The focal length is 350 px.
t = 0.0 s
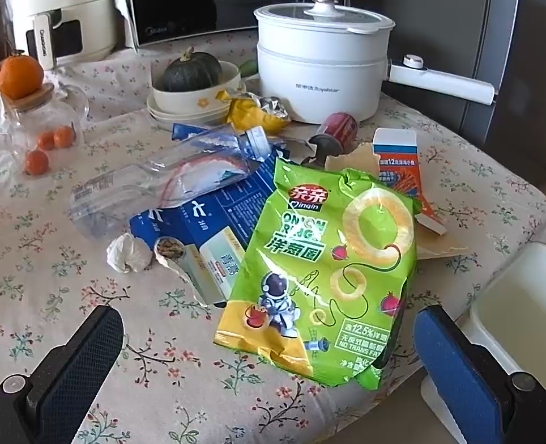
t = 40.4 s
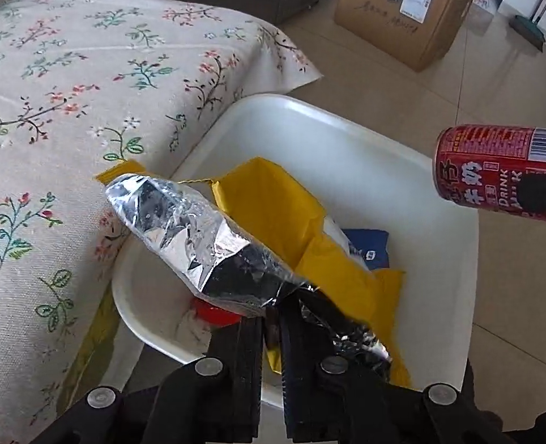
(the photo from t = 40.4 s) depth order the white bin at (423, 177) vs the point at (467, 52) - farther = point at (467, 52)
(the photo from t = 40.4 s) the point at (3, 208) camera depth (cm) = 14.0
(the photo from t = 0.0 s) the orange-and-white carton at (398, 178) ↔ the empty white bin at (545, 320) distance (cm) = 38.2
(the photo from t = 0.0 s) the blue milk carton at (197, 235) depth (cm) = 31.7
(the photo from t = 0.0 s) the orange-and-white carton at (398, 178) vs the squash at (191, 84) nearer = orange-and-white carton
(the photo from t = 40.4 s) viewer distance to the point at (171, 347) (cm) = 14.3
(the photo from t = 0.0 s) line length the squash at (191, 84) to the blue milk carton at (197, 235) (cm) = 31.0
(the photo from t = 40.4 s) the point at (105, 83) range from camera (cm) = 19.8
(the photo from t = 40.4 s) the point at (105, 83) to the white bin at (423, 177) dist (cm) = 26.8
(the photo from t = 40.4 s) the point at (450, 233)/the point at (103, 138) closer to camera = point at (103, 138)
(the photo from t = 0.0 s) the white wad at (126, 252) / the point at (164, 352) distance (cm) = 11.1
